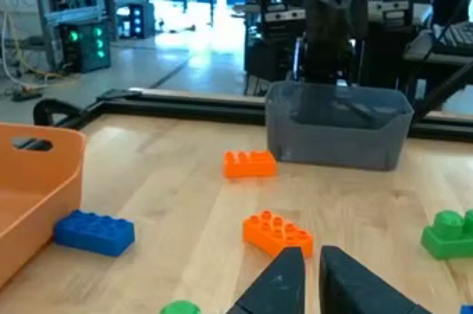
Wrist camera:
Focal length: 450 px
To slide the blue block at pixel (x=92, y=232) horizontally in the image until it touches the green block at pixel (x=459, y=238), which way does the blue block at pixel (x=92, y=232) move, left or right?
right
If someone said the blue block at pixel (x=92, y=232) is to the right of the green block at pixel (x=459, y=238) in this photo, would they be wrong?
yes
